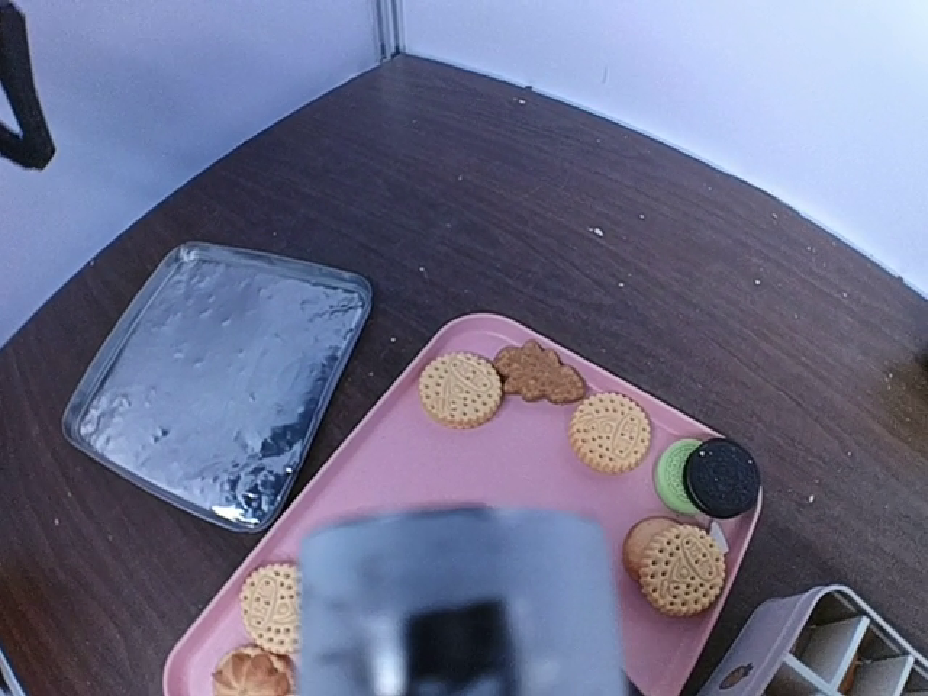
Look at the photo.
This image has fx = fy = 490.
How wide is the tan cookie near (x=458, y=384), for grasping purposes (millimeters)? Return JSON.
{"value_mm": 46}
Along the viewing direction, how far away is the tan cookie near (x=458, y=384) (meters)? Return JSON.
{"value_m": 0.281}
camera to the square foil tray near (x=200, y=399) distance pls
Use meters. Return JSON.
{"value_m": 0.284}
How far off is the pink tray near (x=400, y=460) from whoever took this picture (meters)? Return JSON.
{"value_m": 0.265}
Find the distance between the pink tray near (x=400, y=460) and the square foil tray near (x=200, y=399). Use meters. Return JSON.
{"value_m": 0.140}
